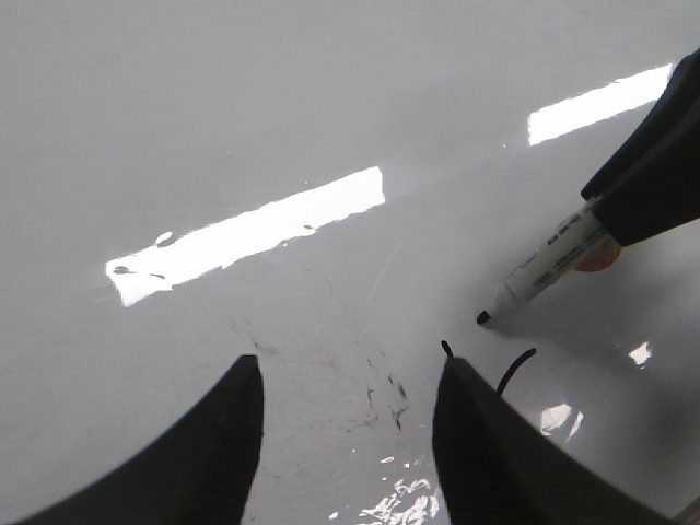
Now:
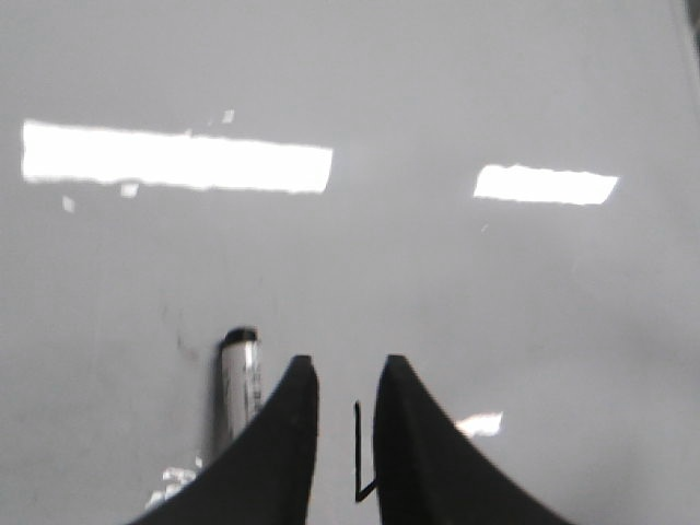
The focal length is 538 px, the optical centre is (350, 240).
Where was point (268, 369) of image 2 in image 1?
[348, 342]
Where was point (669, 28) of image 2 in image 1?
out of view
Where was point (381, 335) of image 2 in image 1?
[444, 276]
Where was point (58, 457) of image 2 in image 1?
hidden
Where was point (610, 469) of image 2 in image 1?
out of view
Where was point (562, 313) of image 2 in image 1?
hidden
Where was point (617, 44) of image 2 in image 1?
out of view
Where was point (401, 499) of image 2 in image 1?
on the gripper
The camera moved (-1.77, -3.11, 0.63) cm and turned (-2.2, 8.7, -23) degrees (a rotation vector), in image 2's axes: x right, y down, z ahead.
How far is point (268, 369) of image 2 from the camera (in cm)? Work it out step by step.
Same point in image 1: (348, 342)
Lens distortion: small
Corrected for the turn = (348, 342) rotated by (2.2, -8.7, 23) degrees = (232, 298)
Shift in y = 298 - 369 = -71 px
Pixels from centre = 298 - 240 = 58 px
Depth = (focal length * move down - pixels from centre * move ahead) / shift = (538 * (-3.11) - 58 * 0.63) / (-71) = (-1673.18 - 36.54) / (-71) = -1709.72 / (-71) = 24.1 cm
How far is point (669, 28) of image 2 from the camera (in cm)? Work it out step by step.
Same point in image 1: out of view, so can't triangulate
Depth ~ 52.0 cm
